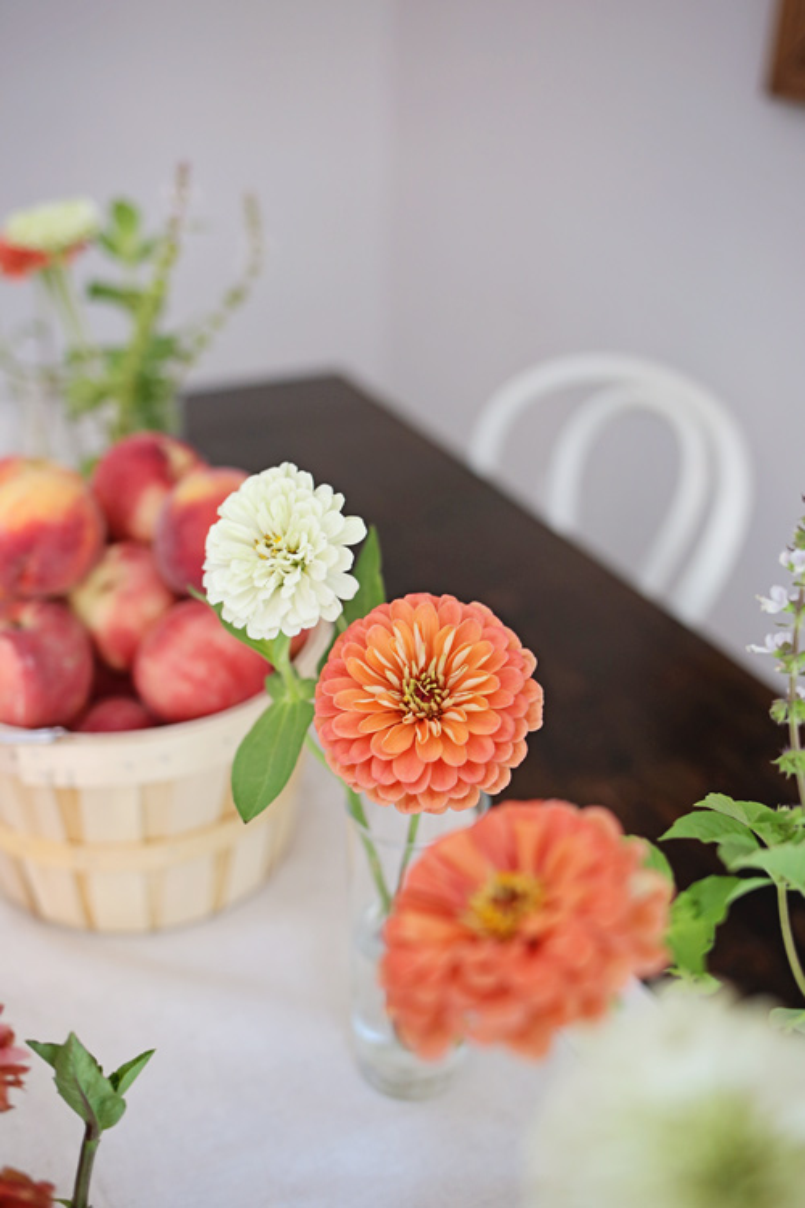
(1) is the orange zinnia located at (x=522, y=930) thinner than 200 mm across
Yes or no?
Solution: Yes
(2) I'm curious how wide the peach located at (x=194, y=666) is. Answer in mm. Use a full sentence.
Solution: The span of the peach located at (x=194, y=666) from edge to edge is 72 mm.
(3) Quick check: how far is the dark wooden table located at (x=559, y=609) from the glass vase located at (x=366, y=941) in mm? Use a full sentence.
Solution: The straight-line distance between the dark wooden table located at (x=559, y=609) and the glass vase located at (x=366, y=941) is 479 mm.
